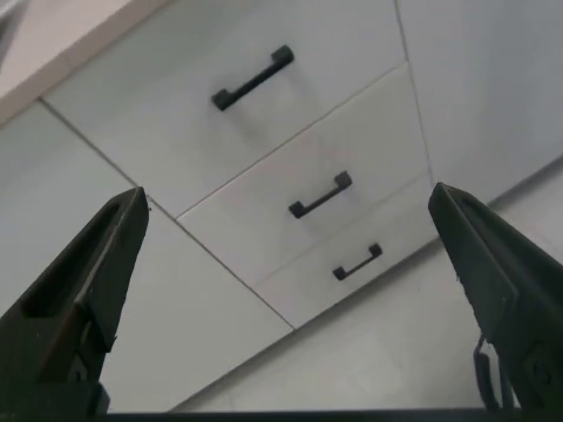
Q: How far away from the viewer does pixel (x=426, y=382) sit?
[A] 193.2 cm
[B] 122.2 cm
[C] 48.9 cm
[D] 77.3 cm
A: D
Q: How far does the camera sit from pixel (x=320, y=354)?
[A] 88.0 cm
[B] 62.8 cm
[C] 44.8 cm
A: A
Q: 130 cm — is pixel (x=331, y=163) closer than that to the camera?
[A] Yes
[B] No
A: A
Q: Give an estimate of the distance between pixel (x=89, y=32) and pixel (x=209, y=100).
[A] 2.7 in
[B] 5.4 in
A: B
